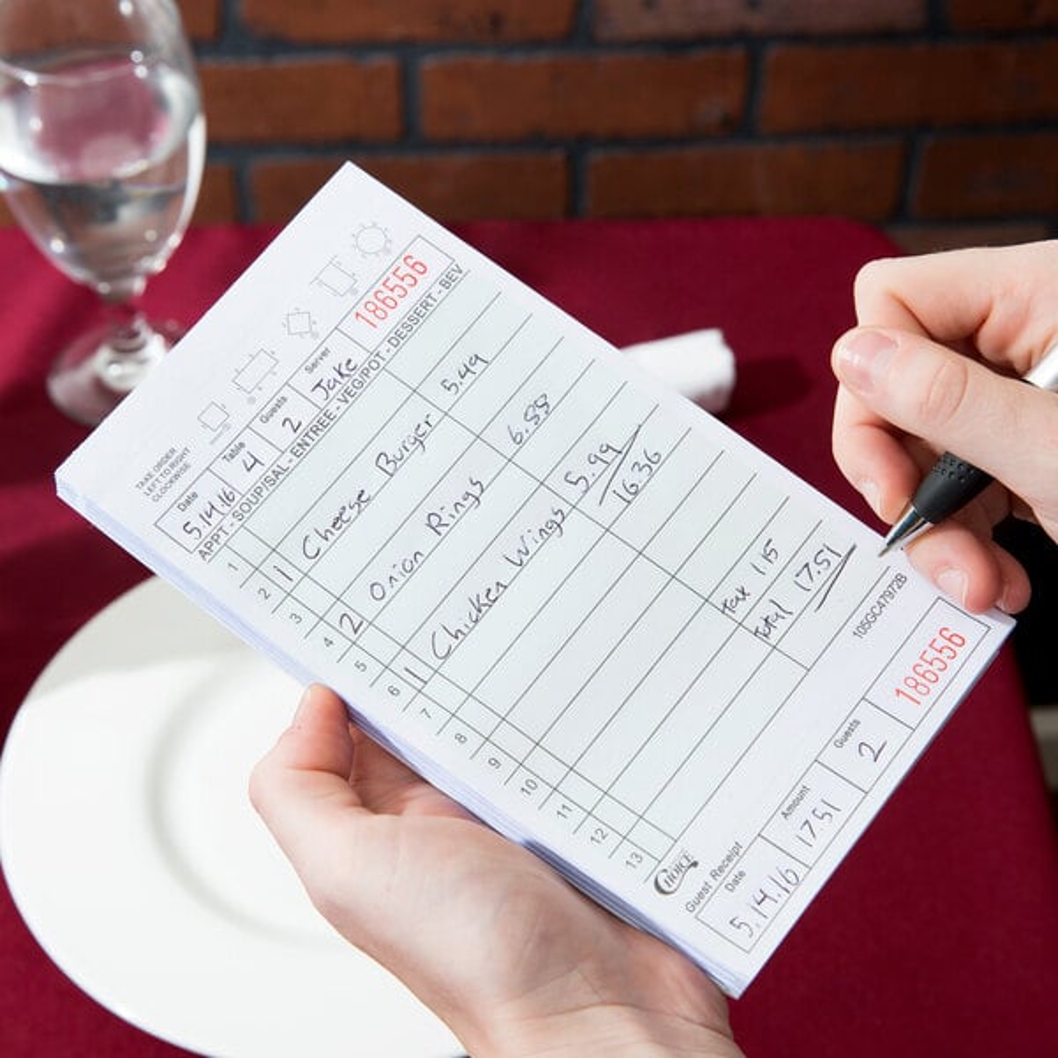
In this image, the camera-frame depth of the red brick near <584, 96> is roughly 1.442 m.
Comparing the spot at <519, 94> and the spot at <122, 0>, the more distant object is the spot at <519, 94>.
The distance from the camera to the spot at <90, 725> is 0.918 m.
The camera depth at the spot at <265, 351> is 0.840 m.
